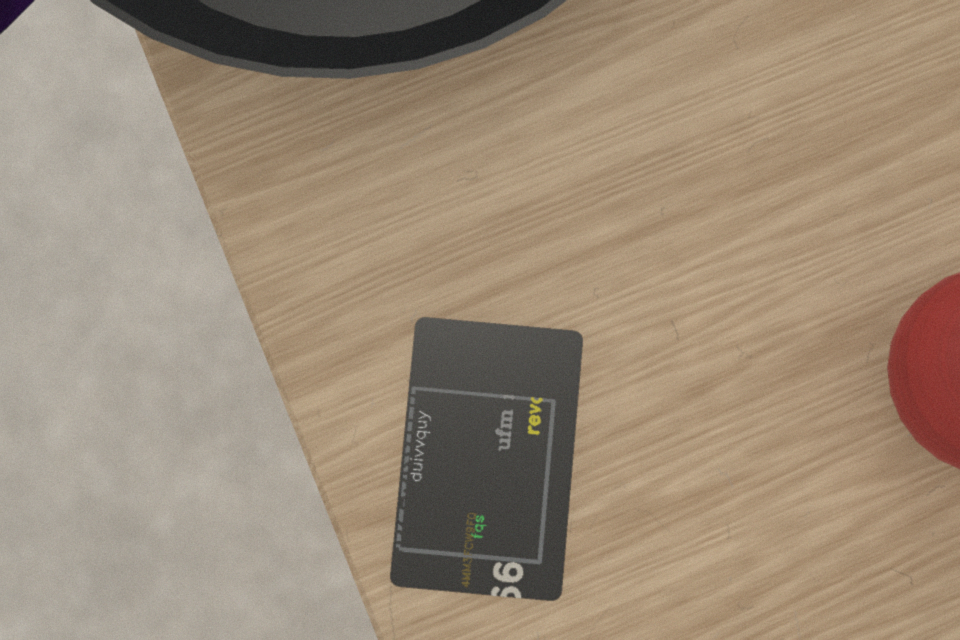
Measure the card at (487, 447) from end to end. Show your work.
True size ≈ 8.5 cm
Endpoints: (475, 593), (499, 324)
Size in pixels = √((499 − 475)² + (593 − 324)²) = 270 px
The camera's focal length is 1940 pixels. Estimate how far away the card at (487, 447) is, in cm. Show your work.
Distance from the camera = focal length × true size / size in pixels = 1940 × 8.5 / 270 = 61.1 cm
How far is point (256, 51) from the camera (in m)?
0.60
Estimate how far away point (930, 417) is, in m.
0.57
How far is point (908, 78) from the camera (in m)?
0.64
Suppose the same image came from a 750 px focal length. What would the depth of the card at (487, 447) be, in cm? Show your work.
Distance from the camera = focal length × true size / size in pixels = 750 × 8.5 / 270 = 23.6 cm
